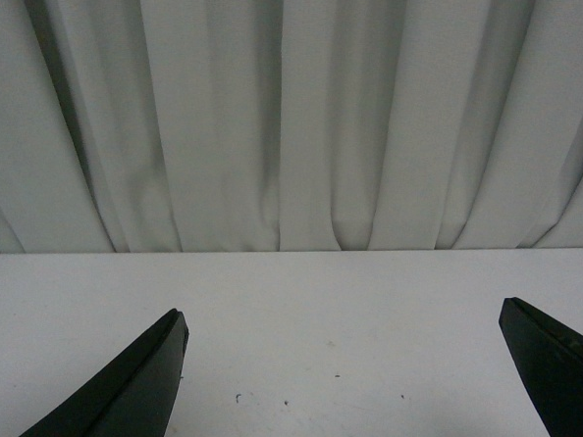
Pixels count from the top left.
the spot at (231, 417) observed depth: 0.349 meters
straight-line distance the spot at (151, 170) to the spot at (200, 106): 0.116 meters
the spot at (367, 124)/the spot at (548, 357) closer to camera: The spot at (548, 357)
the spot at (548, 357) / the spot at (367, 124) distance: 0.412 meters
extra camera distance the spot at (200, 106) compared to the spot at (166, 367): 0.339 meters
